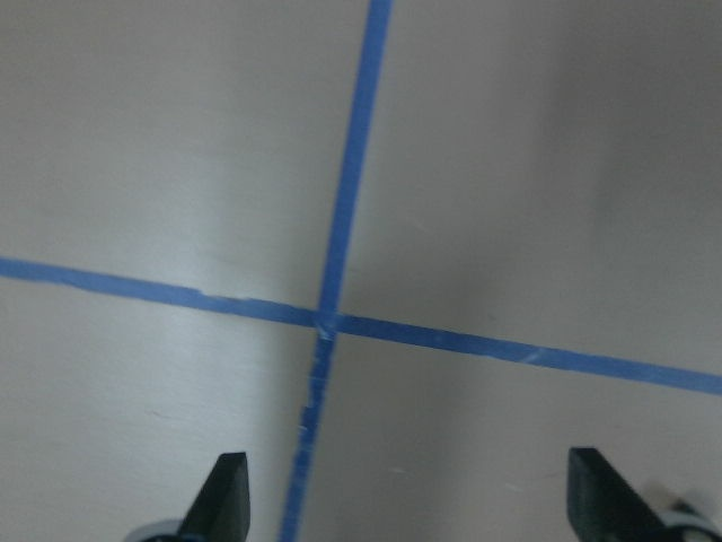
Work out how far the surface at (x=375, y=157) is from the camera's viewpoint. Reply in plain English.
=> Close to 242 mm.
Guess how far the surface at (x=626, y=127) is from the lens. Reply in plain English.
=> Close to 238 mm.
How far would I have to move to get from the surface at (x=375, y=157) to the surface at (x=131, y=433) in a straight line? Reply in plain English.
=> 187 mm
